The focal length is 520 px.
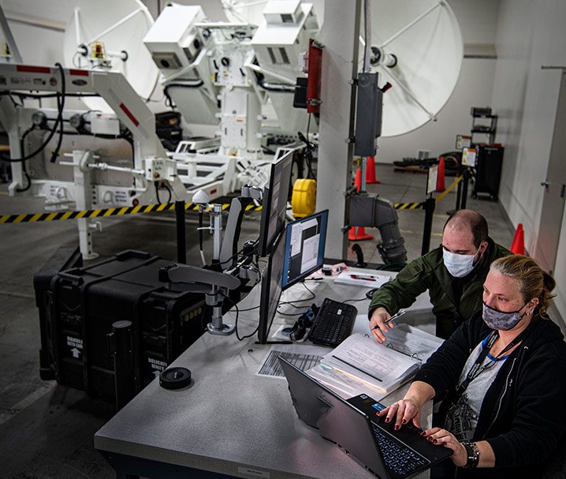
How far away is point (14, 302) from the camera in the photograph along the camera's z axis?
180 inches

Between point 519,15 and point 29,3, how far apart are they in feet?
33.5

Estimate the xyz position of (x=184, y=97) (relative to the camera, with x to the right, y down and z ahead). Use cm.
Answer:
(-147, -213, 785)

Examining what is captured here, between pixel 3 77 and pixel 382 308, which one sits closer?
pixel 382 308

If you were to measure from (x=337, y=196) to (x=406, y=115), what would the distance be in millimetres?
2074

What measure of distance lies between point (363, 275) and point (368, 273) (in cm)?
9

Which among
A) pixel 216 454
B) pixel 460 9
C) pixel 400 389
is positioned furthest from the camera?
pixel 460 9

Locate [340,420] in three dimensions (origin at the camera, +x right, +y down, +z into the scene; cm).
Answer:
(16, 51, 146)

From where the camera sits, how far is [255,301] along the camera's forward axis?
2732 millimetres

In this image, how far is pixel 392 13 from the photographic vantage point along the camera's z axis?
5665 mm

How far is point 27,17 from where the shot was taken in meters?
11.6

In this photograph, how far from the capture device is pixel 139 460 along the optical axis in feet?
5.29

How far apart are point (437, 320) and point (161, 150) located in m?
3.70

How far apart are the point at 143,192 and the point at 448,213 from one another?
5406 mm

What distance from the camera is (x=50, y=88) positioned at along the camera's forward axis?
13.6 ft

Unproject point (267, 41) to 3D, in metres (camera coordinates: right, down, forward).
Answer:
(-0.19, -2.48, 6.56)

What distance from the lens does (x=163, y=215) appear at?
807 cm

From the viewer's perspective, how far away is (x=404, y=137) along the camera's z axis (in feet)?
47.4

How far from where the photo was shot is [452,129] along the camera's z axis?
46.3 feet

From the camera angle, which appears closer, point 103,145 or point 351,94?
point 351,94

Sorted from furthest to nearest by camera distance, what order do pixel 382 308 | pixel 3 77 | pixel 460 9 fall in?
pixel 460 9 → pixel 3 77 → pixel 382 308

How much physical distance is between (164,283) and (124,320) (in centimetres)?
29

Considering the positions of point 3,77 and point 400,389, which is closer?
point 400,389
